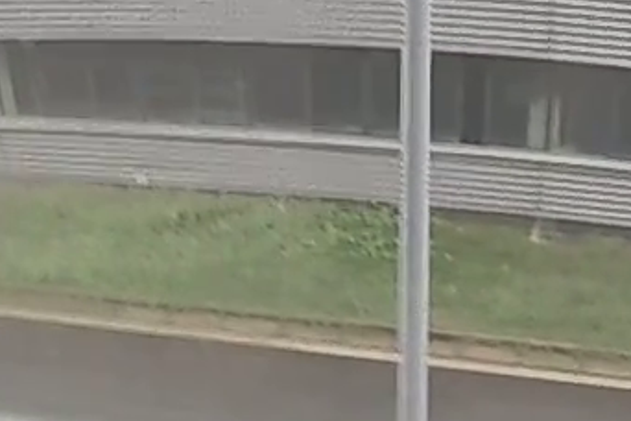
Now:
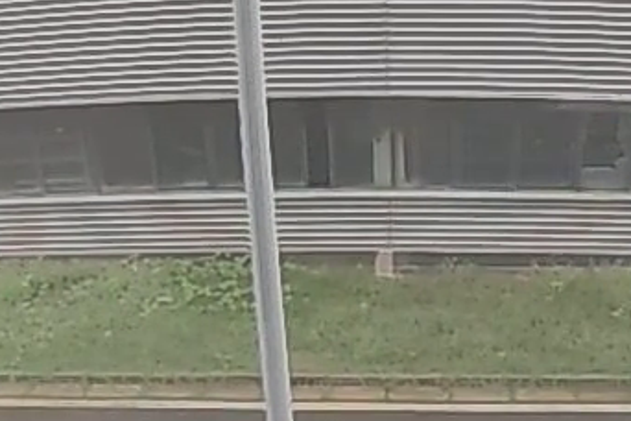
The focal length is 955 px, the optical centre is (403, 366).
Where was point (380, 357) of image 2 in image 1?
[517, 321]
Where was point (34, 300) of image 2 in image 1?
[178, 238]
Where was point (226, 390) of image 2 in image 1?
[360, 338]
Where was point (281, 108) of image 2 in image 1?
[443, 61]
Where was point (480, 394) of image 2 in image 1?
[616, 374]
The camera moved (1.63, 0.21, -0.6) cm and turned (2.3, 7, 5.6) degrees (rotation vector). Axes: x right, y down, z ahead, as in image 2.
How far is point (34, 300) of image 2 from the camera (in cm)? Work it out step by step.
Match in image 1: (178, 238)
Lens distortion: too large to triangulate
Depth: about 76.5 cm
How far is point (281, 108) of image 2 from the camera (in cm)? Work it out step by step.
Match in image 1: (443, 61)
Lens distortion: too large to triangulate
Depth: about 68.0 cm
